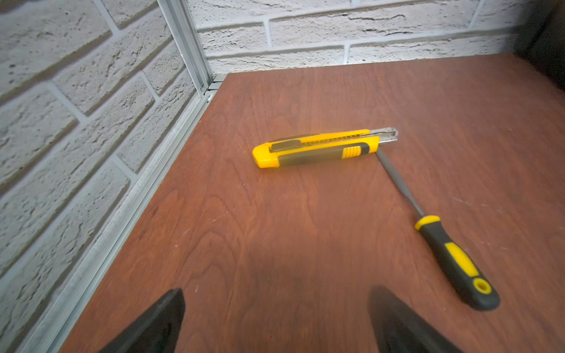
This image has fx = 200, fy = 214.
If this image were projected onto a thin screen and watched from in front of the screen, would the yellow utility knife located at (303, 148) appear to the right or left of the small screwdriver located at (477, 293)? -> left
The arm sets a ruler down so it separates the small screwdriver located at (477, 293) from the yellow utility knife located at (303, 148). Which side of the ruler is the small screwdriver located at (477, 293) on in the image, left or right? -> right
